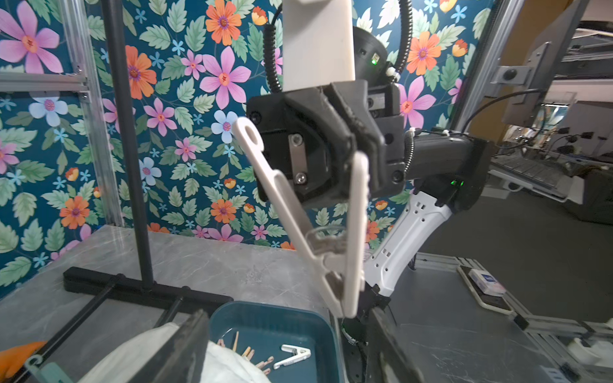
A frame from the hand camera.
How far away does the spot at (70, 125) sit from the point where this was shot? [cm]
roughly 54.9 cm
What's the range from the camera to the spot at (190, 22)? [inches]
roughly 21.0 in
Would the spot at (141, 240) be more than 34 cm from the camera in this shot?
yes
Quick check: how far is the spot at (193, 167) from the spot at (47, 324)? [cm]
roughly 45.5 cm
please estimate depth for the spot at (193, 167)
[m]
roughly 0.684 m
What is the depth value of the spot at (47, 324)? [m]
roughly 0.400 m
